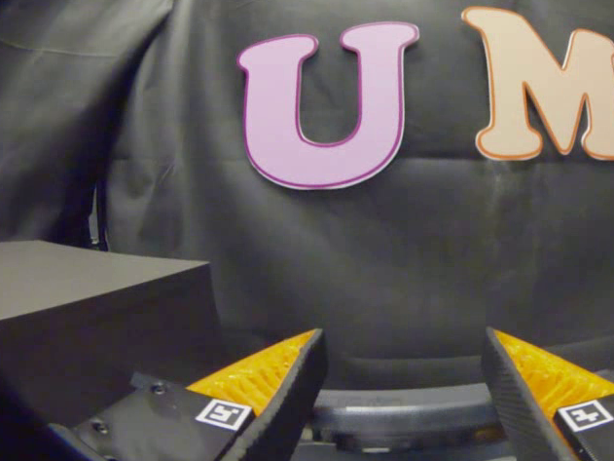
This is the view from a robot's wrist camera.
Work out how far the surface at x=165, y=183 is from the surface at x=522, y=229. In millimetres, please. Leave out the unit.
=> 623
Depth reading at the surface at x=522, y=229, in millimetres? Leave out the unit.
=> 397
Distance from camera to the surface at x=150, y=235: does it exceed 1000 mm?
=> No
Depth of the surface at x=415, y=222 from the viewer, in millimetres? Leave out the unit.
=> 444
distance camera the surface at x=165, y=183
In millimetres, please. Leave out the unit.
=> 563
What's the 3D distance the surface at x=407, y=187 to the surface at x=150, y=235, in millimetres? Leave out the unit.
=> 489
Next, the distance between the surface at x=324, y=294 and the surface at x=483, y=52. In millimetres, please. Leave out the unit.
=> 523
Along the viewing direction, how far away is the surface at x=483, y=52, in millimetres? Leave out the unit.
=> 380
